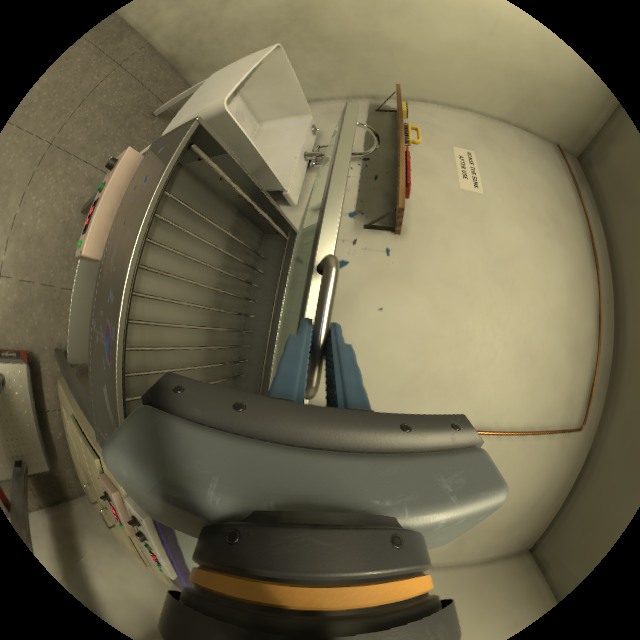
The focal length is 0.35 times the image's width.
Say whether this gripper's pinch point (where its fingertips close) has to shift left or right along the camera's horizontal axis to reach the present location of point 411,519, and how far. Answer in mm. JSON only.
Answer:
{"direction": "right", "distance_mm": 23}

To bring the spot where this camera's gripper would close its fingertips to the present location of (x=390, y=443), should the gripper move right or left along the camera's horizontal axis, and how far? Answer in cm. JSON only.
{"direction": "right", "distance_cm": 2.4}

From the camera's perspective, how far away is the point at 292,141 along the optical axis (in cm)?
83.0

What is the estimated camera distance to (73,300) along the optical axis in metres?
0.49

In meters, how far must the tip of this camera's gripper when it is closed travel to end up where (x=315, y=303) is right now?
0.03

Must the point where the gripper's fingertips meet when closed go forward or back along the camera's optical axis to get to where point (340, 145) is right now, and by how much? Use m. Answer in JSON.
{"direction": "forward", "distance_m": 0.025}

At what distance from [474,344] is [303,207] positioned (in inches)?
35.70

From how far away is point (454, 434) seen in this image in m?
0.07

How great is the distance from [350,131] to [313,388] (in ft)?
1.10

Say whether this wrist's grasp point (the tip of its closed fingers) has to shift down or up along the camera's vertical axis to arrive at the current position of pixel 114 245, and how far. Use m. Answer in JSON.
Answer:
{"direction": "up", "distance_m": 0.152}

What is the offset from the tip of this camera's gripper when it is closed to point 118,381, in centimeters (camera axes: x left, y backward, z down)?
(32.5, -3.9, 8.8)

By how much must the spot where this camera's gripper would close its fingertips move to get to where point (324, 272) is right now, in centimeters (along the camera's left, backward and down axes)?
(-0.5, 2.4, -5.1)

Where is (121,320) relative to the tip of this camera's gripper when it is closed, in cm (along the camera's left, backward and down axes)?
(30.8, -4.3, -1.1)

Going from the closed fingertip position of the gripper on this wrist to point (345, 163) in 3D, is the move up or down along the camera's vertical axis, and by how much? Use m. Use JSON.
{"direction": "up", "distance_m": 0.210}

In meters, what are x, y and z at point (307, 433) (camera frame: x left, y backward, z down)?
(0.004, -0.062, 0.035)

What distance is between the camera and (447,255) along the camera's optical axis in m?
0.74

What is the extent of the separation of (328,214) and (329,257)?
0.250ft

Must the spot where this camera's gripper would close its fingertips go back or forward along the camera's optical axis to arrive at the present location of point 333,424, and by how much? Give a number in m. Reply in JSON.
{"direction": "back", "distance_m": 0.140}

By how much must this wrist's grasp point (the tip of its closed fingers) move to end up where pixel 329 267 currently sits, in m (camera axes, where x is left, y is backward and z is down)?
(-0.009, 0.026, -0.055)

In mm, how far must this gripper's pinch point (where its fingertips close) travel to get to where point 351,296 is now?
636
